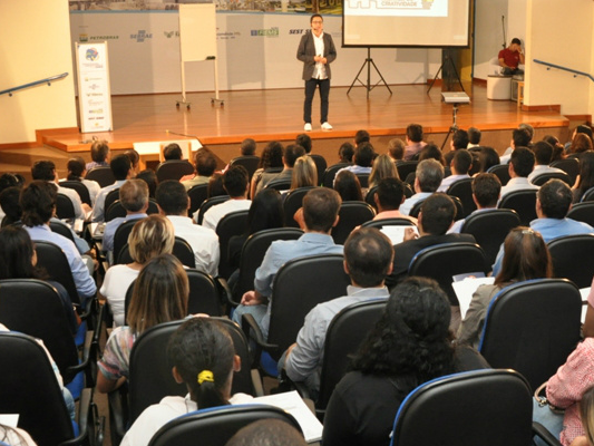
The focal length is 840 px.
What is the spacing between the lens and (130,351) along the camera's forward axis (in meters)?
2.89

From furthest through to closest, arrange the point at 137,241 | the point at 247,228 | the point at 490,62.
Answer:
the point at 490,62
the point at 247,228
the point at 137,241

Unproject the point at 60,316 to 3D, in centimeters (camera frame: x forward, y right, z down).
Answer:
(368, -99, 39)

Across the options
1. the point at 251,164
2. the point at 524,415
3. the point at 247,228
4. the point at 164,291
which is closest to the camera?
the point at 524,415

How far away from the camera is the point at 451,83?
15952 millimetres

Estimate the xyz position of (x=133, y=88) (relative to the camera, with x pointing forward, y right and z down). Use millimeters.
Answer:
(15283, -2861, -2375)

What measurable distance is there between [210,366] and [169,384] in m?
0.62

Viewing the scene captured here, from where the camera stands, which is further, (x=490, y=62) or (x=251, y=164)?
(x=490, y=62)

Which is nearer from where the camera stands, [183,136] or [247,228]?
[247,228]

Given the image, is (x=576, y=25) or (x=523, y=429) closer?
(x=523, y=429)

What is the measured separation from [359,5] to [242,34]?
2.82 meters

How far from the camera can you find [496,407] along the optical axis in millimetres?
2275

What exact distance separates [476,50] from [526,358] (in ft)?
44.2

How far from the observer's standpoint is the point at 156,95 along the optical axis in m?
15.3

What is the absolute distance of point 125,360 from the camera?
10.4 feet

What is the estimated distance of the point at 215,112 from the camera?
43.5 ft

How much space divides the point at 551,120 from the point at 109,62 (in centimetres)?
773

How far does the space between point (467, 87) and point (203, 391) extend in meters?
14.3

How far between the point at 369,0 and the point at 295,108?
2220 millimetres

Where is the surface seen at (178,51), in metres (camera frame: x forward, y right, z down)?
(15.39, -2.09, -3.07)

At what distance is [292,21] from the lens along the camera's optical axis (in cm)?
1576

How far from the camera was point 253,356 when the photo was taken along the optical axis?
4.09 metres

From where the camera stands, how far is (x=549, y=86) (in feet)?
42.2
